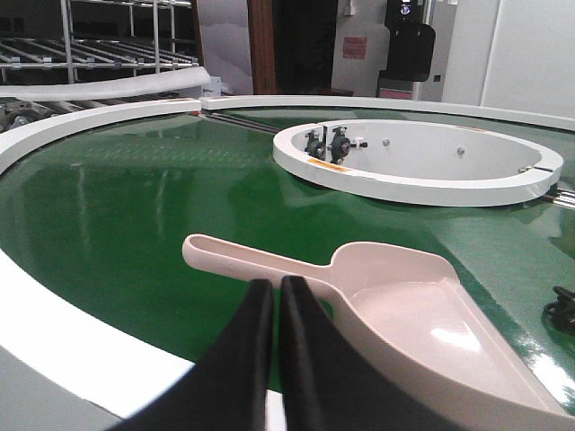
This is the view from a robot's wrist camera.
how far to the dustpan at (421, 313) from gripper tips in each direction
145 millimetres right, then 190 millimetres down, then 252 millimetres forward
